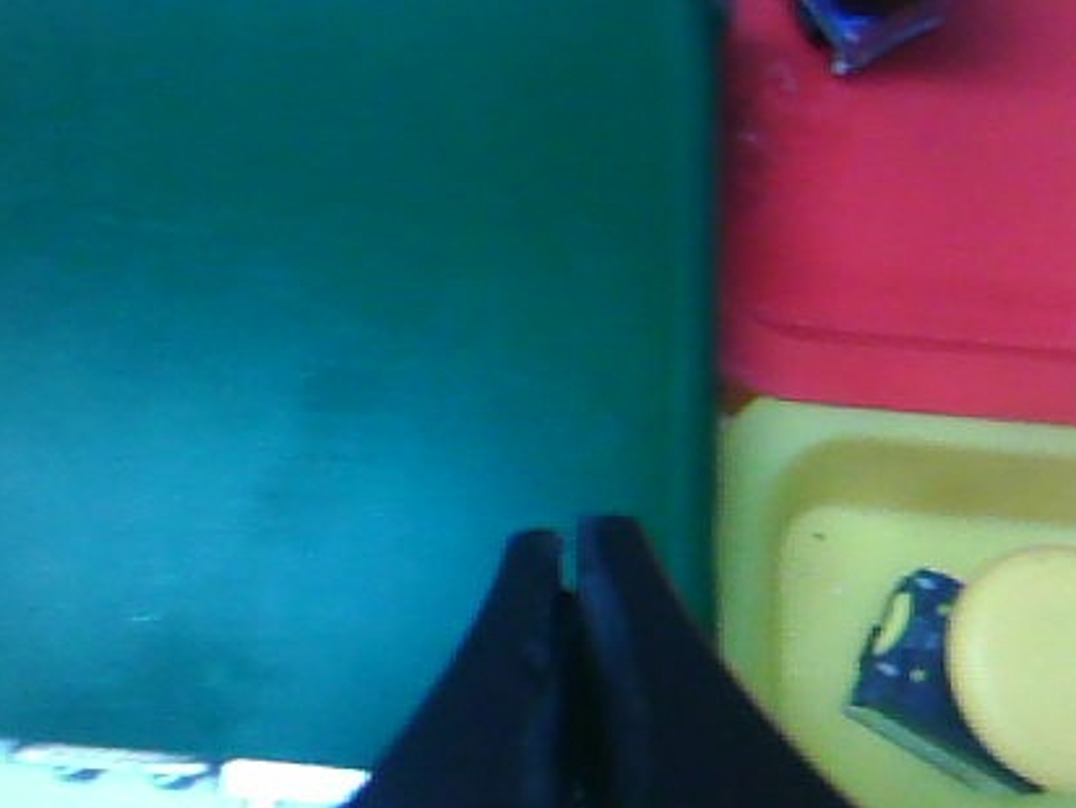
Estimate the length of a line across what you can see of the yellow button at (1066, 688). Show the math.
Actual span ≈ 3.7 cm
Edges: (1066, 548), (1066, 791)
Span in pixels = 791 - 548 = 243 px
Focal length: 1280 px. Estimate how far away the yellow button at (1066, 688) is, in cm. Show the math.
Distance = focal length · actual span / span in pixels = 1280 · 3.7 / 243 = 19.5 cm
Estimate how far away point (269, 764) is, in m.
0.202
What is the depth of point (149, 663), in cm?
20.7
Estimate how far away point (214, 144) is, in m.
0.237
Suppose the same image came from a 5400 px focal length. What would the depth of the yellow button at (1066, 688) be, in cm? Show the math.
Distance = focal length · actual span / span in pixels = 5400 · 3.7 / 243 = 82.2 cm
